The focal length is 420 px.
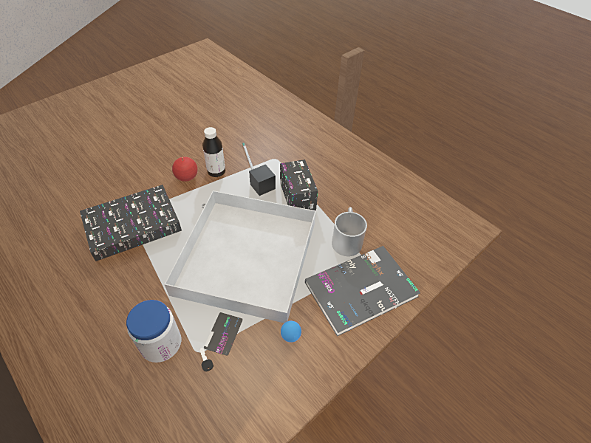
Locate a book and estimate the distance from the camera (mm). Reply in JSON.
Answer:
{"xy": [129, 222], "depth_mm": 1018}

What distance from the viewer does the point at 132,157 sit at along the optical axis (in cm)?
121.9

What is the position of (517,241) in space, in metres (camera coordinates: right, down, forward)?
(1.192, 0.105, 2.255)

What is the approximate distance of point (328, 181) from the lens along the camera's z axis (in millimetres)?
1176

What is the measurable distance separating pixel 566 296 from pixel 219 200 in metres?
1.838

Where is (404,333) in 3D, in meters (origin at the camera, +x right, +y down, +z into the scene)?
(0.492, 0.505, 1.896)

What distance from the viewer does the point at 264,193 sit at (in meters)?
1.138

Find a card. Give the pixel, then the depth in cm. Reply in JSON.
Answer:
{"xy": [223, 334], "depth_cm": 87.6}

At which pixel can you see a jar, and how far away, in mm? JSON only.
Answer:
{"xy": [154, 331], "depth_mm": 757}

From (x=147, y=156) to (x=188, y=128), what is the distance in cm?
16.3

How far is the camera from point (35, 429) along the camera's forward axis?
2.441 feet

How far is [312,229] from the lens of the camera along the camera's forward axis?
1.040 meters

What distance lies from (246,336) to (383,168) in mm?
632

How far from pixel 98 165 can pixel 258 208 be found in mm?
492

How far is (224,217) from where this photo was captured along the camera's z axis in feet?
3.537

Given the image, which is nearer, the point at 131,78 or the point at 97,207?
the point at 97,207

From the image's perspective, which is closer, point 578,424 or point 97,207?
point 97,207

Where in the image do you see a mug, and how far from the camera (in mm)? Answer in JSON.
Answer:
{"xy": [349, 227], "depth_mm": 1042}

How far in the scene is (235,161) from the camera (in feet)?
4.005

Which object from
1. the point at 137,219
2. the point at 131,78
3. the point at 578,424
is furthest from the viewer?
the point at 578,424

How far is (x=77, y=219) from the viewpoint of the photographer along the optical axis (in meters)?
1.065
